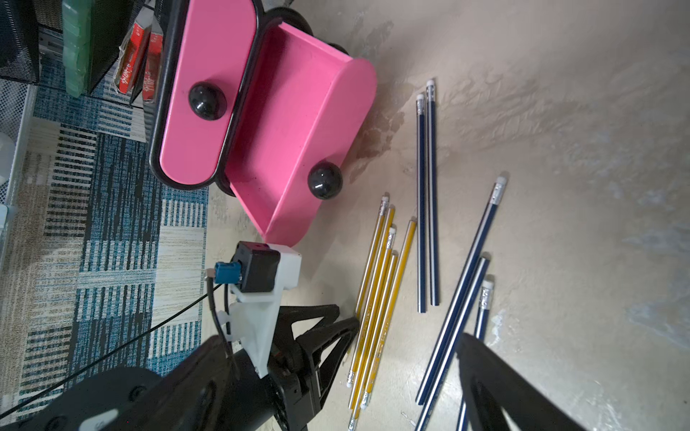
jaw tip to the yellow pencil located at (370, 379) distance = 0.192 metres
